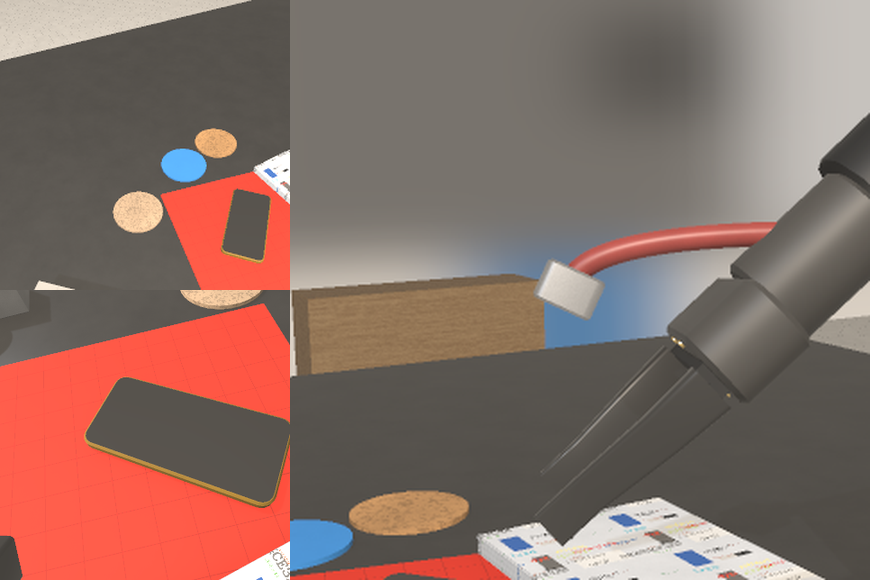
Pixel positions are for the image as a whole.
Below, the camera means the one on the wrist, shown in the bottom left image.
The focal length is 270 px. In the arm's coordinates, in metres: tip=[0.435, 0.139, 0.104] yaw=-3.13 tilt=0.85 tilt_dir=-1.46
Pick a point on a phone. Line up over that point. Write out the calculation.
Phone: pixel (193, 439)
Going straight down, the gripper lands at: (173, 573)
Offset right in the picture ≈ 0.014 m
Offset up in the picture ≈ 0.091 m
Picture right, in the arm's axes = (cos(yaw), sin(yaw)) = (cos(-3.13), sin(-3.13)) = (-1.000, -0.012)
Picture up, in the arm's axes = (-sin(yaw), cos(yaw)) = (0.012, -1.000)
Move = offset right × picture right + offset up × picture up = 0.014 × (-1.000, -0.012) + 0.091 × (0.012, -1.000) = (-0.013, -0.091) m
New position = tip + move = (0.435, 0.139) + (-0.013, -0.091) = (0.422, 0.048) m
Length of the move = √((-0.013)² + (-0.091)²) = 0.092 m
Lined up to begin with (within 0.02 m)? 0.092 ≥ 0.02, so no
